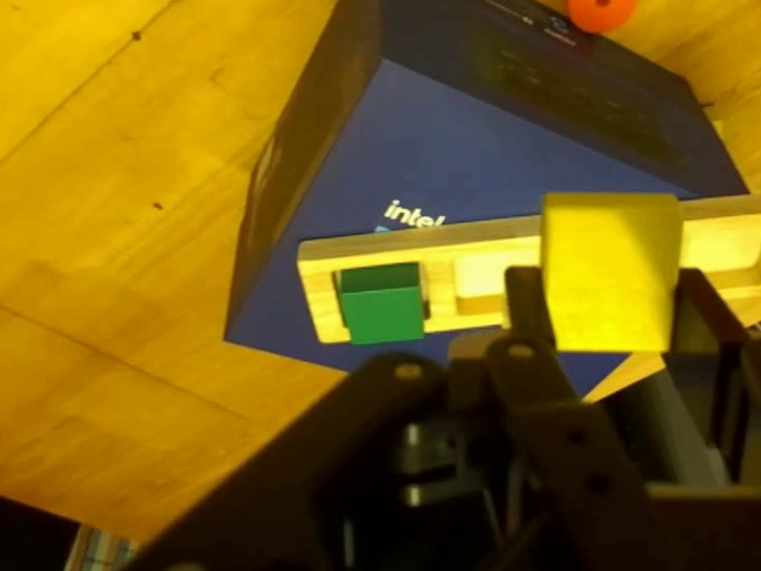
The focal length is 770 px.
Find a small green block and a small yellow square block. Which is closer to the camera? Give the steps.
Small green block: pixel (384, 304), depth ≈ 31.4 cm
Small yellow square block: pixel (612, 271), depth ≈ 16.1 cm
Comparison: 16.1 < 31.4
Closer to the camera: small yellow square block
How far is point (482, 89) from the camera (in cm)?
28.9
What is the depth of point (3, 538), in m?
0.682
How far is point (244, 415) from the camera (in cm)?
61.4
